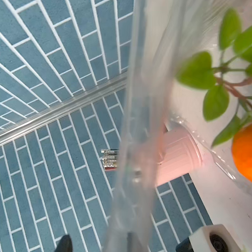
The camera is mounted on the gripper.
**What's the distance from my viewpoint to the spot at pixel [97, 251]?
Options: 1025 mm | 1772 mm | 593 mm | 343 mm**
593 mm

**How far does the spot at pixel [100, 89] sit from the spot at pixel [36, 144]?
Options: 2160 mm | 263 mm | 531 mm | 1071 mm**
263 mm

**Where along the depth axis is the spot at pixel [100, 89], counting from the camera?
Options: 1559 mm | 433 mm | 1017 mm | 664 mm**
664 mm

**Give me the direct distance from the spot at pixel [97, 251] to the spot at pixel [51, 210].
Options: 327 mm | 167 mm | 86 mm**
167 mm

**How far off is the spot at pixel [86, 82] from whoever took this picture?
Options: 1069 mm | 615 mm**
615 mm

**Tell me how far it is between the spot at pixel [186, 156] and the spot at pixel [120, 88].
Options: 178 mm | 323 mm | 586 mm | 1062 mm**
323 mm

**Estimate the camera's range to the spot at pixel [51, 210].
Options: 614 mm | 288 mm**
614 mm

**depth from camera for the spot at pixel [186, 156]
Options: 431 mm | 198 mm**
431 mm

